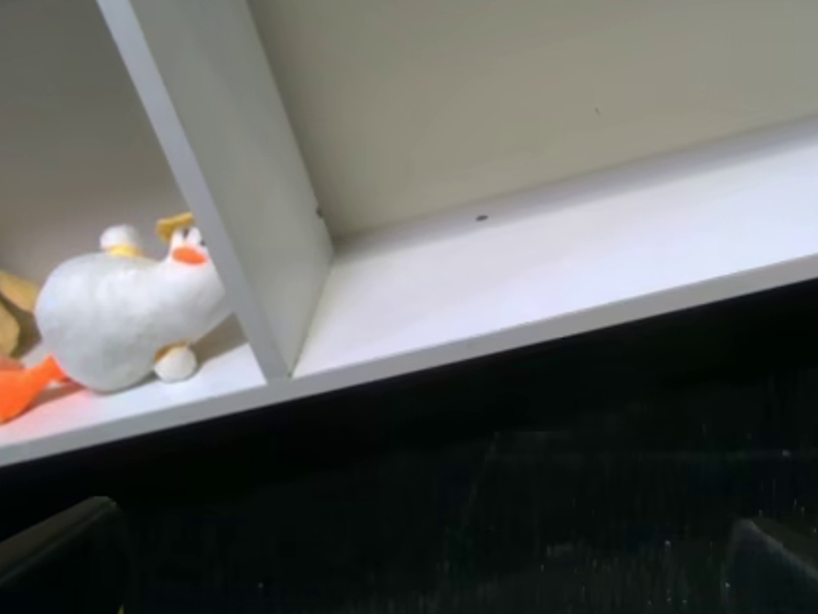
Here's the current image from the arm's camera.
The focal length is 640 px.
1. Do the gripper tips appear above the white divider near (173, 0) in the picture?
No.
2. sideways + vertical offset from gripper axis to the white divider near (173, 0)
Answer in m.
Move 0.124 m left and 0.064 m up.
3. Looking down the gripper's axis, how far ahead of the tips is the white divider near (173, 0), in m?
Still 0.251 m.
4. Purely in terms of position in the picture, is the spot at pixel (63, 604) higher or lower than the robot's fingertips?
In the picture, the spot at pixel (63, 604) appears lower than the robot's fingertips.
